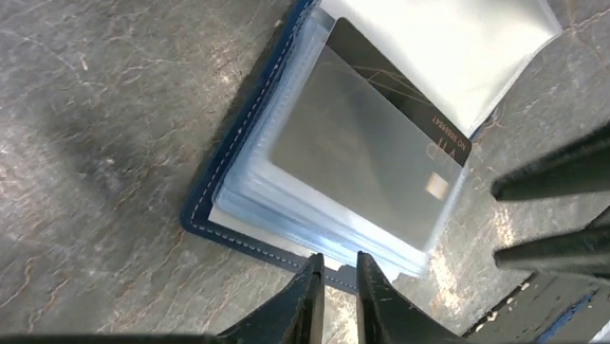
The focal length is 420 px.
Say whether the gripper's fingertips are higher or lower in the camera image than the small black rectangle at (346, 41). lower
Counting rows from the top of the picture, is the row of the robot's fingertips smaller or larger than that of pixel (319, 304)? smaller
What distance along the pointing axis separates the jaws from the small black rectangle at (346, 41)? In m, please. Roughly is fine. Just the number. 0.05
